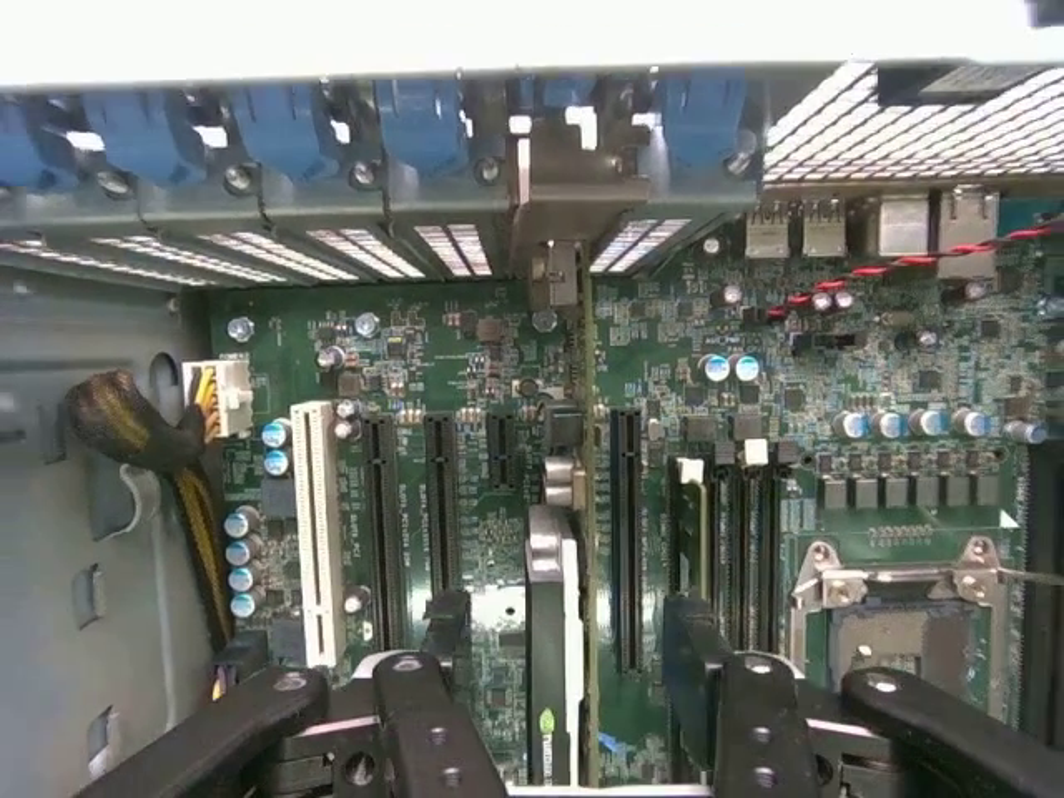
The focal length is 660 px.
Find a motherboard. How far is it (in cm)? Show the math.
Position in the image: (800, 441)
Edge pixels: (232, 542), (1025, 490)
Size in the image = sqrt((1025 - 232)^2 + (542 - 490)^2) = 795 px
Real size ≈ 26.9 cm
Depth = focal length * real size / size in the image = 660 * 26.9 / 795 = 22.3 cm
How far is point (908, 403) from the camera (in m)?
0.220
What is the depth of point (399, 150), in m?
0.096
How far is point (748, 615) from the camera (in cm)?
22.4
